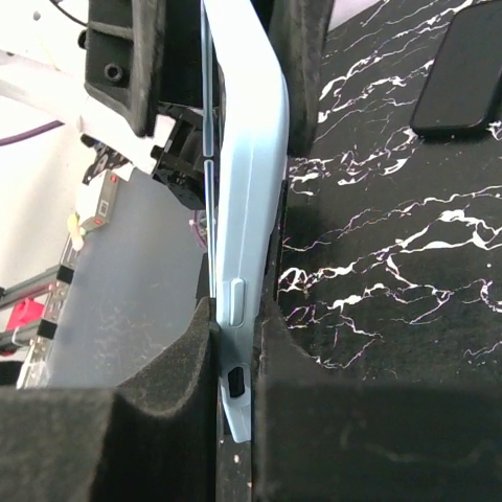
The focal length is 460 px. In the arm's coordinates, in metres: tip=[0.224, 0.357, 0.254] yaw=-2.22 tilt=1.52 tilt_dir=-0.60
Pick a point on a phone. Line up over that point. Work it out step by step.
Phone: pixel (457, 105)
Where the gripper would land: (474, 442)
Error right in the picture ≈ 0.070 m, after correcting for the viewing angle (in raw pixels, the point is left of the landing spot)
Error up in the picture ≈ 0.278 m
Picture right, in the arm's axes = (cos(yaw), sin(yaw)) = (cos(-2.22), sin(-2.22)) = (-0.605, -0.797)
Picture up, in the arm's axes = (-sin(yaw), cos(yaw)) = (0.797, -0.605)
Move = error right · picture right + error up · picture up = 0.070 · (-0.605, -0.797) + 0.278 · (0.797, -0.605) = (0.179, -0.224) m
Goal = tip + move = (0.224, 0.357) + (0.179, -0.224) = (0.403, 0.133) m
Length of the move = √(0.179² + (-0.224)²) = 0.287 m
Lined up to begin with (within 0.02 m)? 0.287 ≥ 0.02, so no
